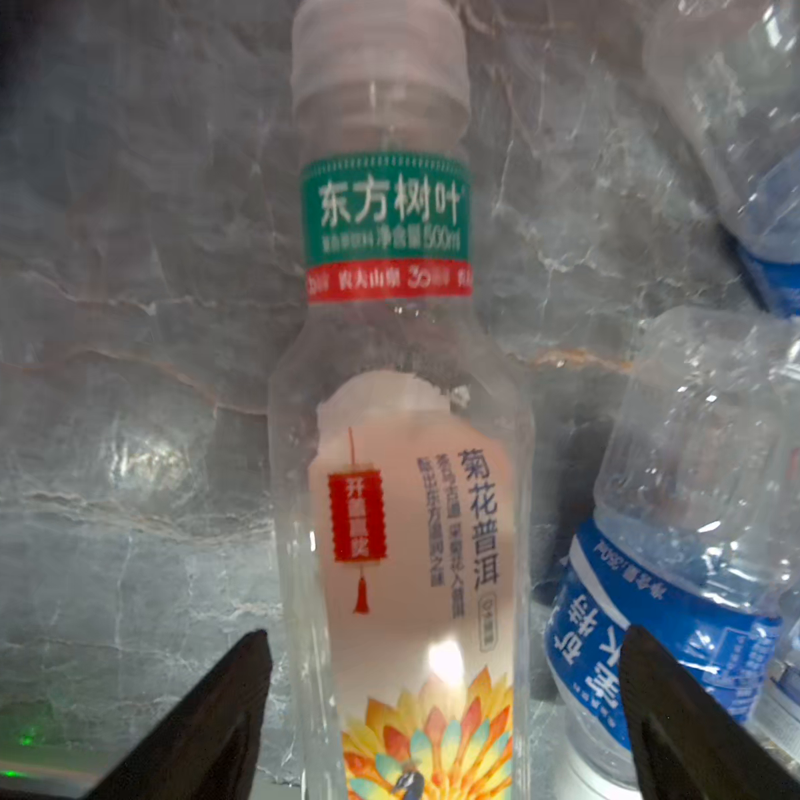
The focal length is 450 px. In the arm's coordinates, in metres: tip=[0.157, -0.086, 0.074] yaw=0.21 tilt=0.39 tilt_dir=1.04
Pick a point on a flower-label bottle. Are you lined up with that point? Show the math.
Flower-label bottle: pixel (406, 555)
Going straight down, the gripper lands at: (445, 650)
Gap right in the image ≈ -0.009 m
Gap up in the image ≈ 0.022 m
Image right, in the arm's axes = (cos(yaw), sin(yaw)) = (cos(0.21), sin(0.21)) = (0.978, 0.208)
Image up, in the arm's axes = (-sin(yaw), cos(yaw)) = (-0.208, 0.978)
Move = gap right × image right + gap up × image up = -0.009 × (0.978, 0.208) + 0.022 × (-0.208, 0.978) = (-0.013, 0.020) m
Goal = tip + move = (0.157, -0.086) + (-0.013, 0.020) = (0.144, -0.066) m
Distance to move = √((-0.013)² + 0.020²) = 0.024 m
Lined up (within 0.02 m)? 0.024 ≥ 0.02, so no
